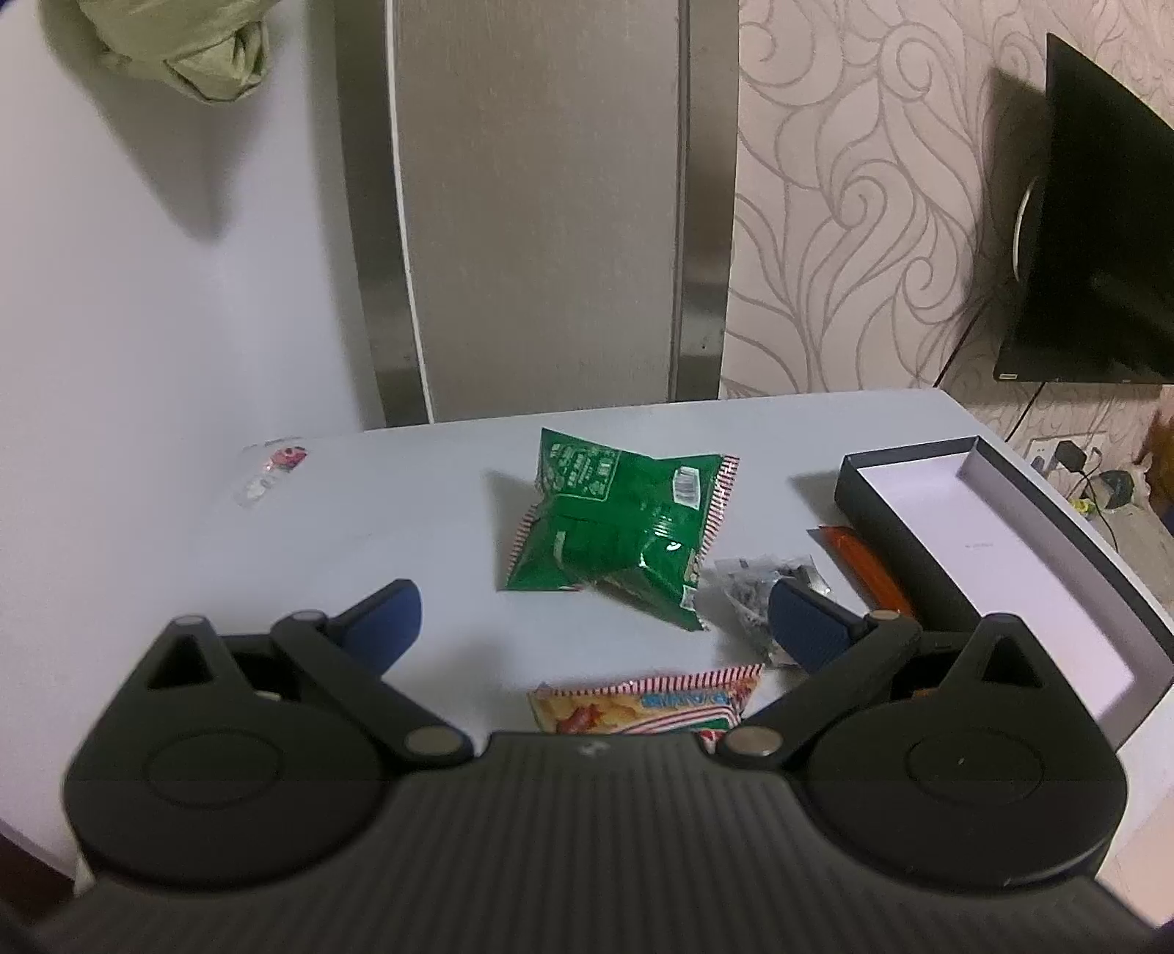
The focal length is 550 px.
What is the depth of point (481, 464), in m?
0.458
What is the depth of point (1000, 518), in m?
0.379
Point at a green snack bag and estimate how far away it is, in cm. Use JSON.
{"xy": [629, 521], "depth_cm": 30.5}
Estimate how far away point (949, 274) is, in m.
0.622
